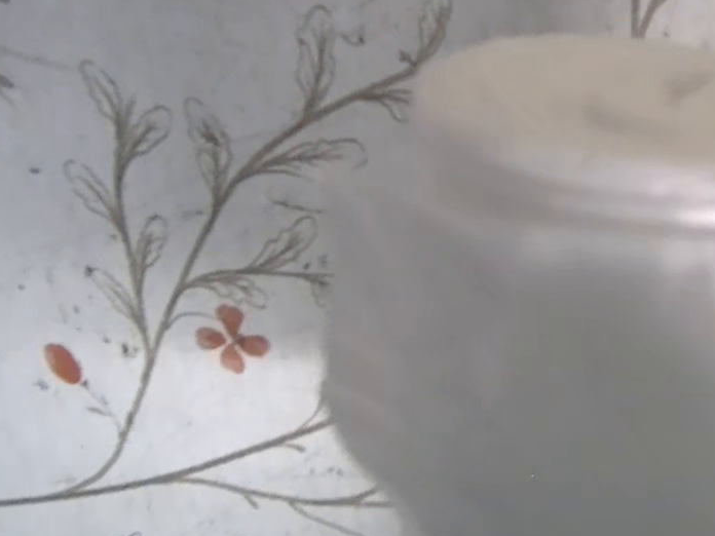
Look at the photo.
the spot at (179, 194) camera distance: 131 mm
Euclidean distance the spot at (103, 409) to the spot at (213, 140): 56 mm
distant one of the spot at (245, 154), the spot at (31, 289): the spot at (31, 289)
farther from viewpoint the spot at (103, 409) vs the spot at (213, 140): the spot at (103, 409)
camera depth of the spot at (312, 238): 126 mm
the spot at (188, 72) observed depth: 123 mm
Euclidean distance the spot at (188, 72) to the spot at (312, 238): 31 mm
